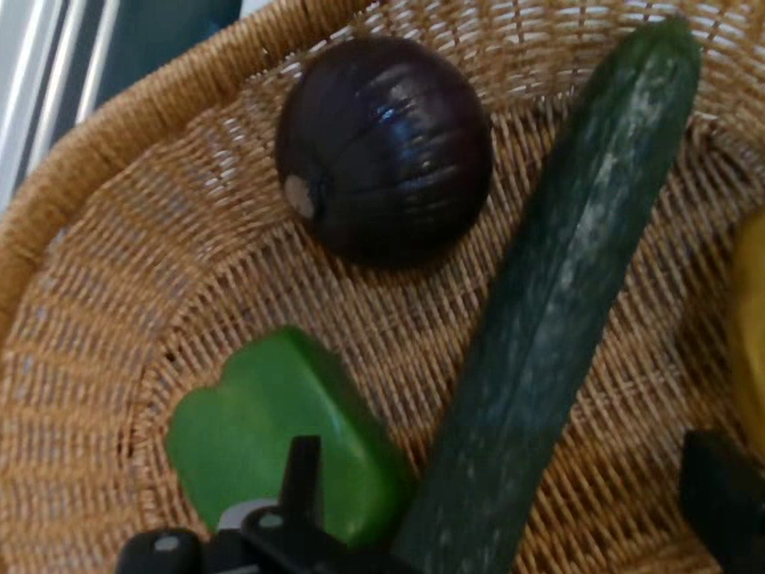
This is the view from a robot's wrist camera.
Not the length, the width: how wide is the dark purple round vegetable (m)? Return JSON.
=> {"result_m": 0.073}
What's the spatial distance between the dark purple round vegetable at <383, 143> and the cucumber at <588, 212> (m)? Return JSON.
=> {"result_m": 0.067}
